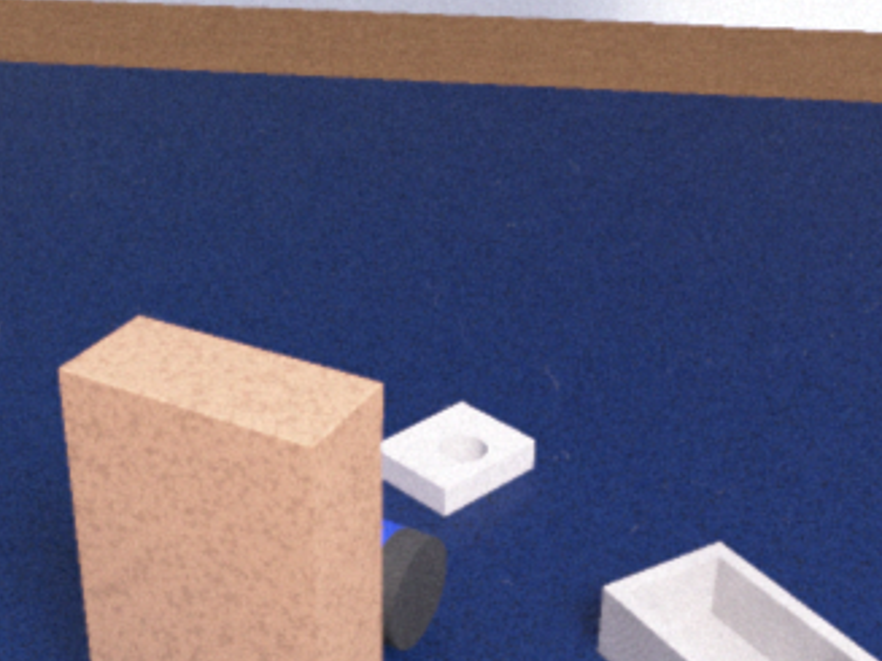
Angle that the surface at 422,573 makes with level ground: 89°
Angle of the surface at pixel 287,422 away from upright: 88°
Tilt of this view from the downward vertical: 62°
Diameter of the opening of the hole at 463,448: 26 millimetres
